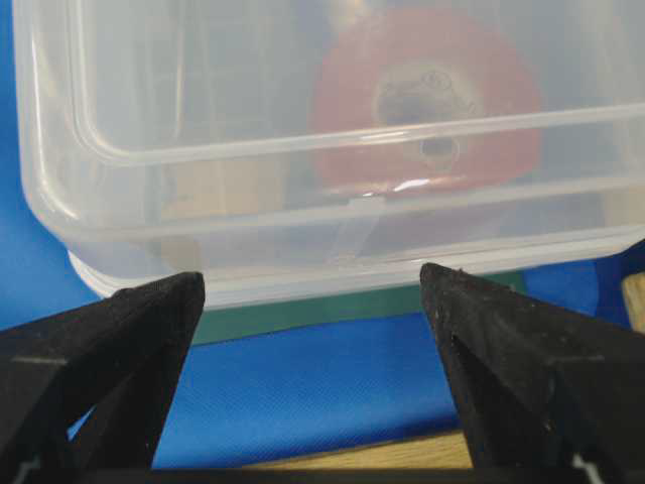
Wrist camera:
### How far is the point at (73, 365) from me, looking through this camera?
8.9 centimeters

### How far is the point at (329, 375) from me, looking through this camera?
27.4 centimeters

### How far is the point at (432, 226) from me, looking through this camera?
22.5 centimeters

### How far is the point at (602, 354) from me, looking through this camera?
9.0 centimeters

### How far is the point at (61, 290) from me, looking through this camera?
27.6 centimeters

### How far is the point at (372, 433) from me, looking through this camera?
26.9 centimeters

